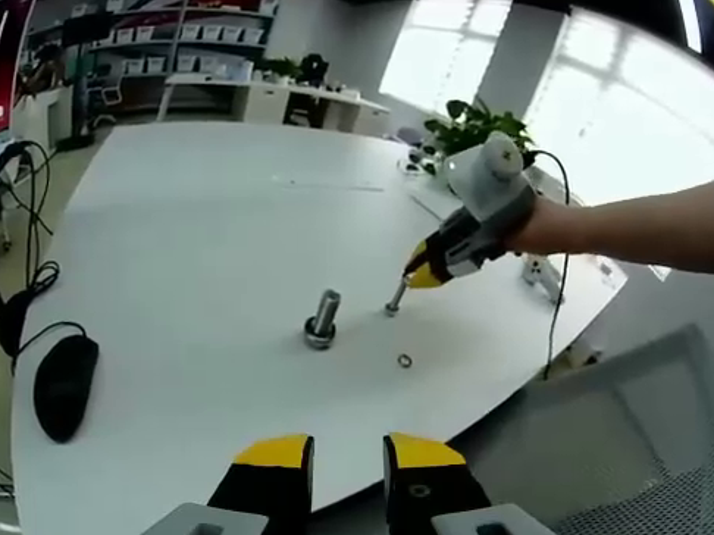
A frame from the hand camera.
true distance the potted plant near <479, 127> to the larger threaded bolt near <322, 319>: 1005 mm
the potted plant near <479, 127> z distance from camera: 991 mm
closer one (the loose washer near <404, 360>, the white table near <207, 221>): The loose washer
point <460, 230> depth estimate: 338 mm
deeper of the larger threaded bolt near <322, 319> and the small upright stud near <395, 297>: The small upright stud
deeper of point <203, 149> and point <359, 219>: Point <203, 149>
